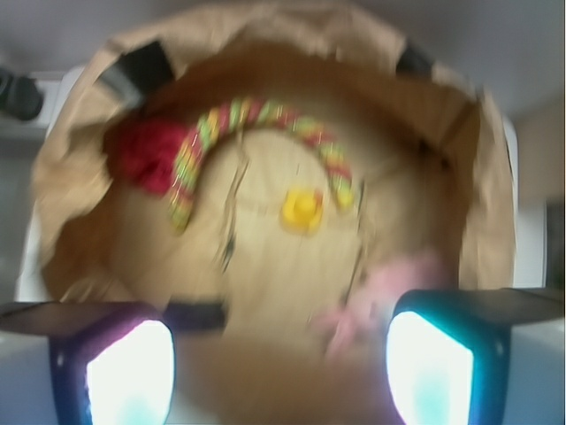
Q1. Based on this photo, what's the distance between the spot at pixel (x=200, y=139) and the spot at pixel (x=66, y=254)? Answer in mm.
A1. 115 millimeters

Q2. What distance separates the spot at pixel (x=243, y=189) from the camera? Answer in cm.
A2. 24.2 centimeters

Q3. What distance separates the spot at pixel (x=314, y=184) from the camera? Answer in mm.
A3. 242 millimeters

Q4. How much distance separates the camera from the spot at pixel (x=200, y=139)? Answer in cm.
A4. 20.7 centimeters

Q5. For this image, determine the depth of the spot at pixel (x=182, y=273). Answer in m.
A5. 0.229 meters

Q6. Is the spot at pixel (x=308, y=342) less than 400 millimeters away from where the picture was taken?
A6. yes

